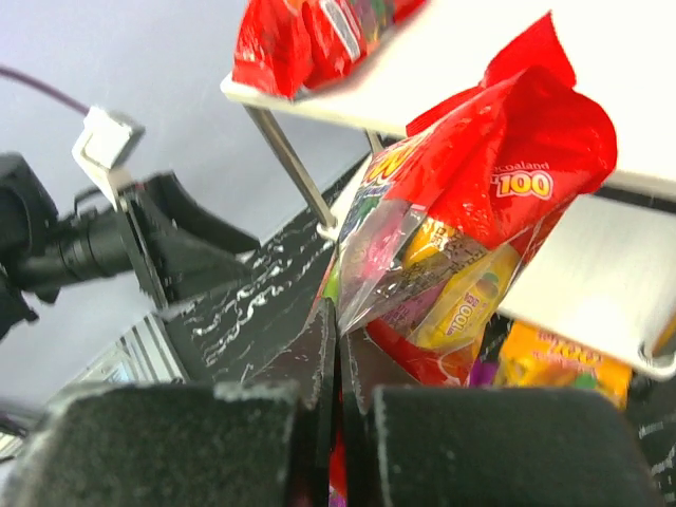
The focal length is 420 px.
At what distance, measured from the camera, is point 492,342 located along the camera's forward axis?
0.557 meters

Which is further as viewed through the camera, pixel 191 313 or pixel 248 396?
pixel 191 313

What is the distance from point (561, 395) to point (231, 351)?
71.3 cm

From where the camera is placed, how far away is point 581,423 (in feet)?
0.106

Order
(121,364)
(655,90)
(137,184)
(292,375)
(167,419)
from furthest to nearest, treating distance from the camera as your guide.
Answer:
(121,364) → (137,184) → (655,90) → (292,375) → (167,419)

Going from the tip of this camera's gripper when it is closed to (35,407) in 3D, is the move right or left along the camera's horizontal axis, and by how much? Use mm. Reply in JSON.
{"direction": "left", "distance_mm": 23}

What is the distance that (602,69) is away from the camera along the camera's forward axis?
0.286 meters

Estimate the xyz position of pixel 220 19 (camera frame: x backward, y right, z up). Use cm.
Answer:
(-59.8, -17.8, 34.8)

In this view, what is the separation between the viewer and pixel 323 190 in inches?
32.65

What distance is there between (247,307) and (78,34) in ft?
1.514

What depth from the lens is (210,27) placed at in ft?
1.958

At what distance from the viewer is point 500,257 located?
0.123 metres

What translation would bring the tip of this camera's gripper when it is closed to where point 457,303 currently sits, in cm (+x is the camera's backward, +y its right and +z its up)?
(2.7, 3.6, 0.6)

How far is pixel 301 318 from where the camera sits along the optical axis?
68.6 cm

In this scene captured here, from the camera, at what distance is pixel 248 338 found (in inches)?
27.61

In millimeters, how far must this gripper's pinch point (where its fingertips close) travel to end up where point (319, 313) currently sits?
27

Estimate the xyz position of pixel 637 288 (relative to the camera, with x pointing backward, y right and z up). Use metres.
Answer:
(-0.467, 0.337, -0.035)

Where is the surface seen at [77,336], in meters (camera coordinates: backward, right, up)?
(-0.751, -0.485, -0.143)

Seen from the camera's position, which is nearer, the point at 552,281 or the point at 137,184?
the point at 137,184

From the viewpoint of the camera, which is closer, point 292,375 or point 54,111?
point 292,375

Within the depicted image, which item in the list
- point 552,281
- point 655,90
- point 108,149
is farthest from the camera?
point 552,281

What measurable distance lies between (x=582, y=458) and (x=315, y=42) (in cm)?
37.1

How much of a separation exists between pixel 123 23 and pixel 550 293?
0.643 meters

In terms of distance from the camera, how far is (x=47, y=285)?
0.355 m

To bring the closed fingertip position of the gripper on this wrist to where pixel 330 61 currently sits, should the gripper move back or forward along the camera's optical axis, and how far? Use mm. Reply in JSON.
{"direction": "forward", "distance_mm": 200}

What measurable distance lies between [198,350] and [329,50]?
566 mm

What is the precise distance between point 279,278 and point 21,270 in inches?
17.05
